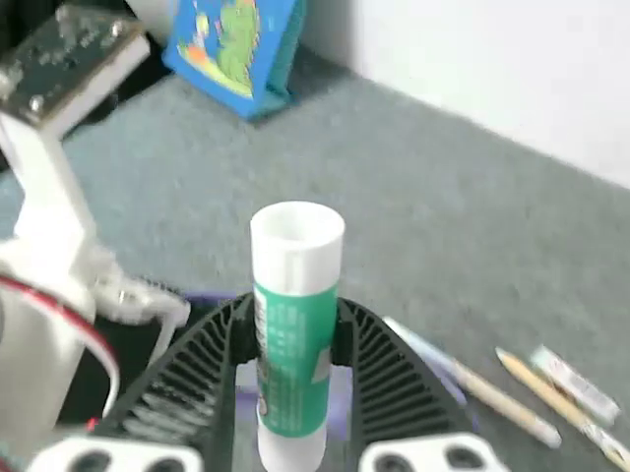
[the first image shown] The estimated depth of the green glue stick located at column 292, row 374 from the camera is 0.12 m.
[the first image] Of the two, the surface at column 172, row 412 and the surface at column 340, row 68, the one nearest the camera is the surface at column 172, row 412.
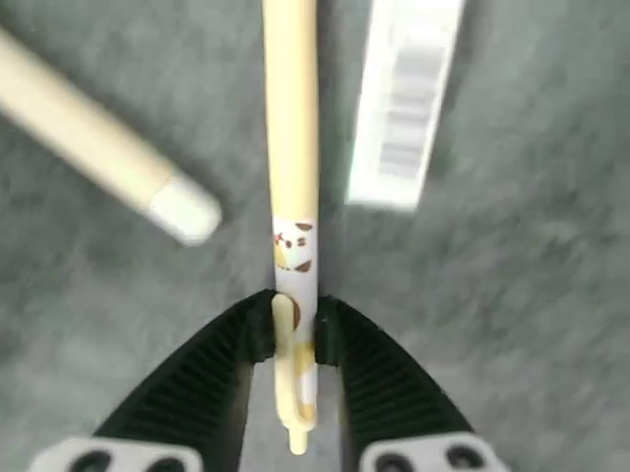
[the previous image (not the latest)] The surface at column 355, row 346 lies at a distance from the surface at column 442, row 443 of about 0.03 m.
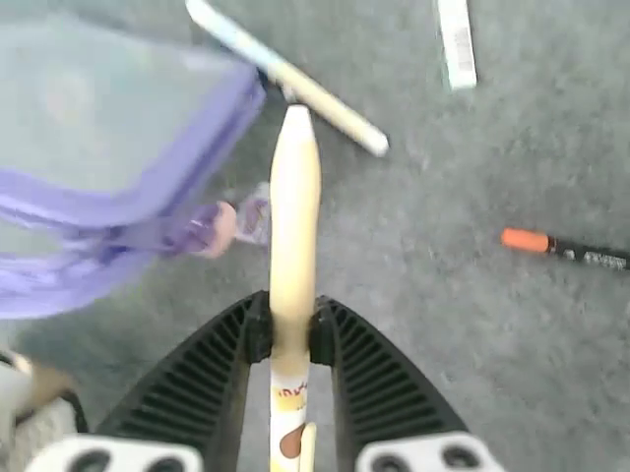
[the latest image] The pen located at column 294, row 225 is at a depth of 0.11 m.
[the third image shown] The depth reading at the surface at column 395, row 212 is 0.28 m.
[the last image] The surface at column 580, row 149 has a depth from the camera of 0.28 m.
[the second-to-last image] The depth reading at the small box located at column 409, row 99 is 0.09 m.
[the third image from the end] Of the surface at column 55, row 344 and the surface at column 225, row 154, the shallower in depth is the surface at column 55, row 344.
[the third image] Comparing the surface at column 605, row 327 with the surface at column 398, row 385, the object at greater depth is the surface at column 605, row 327.
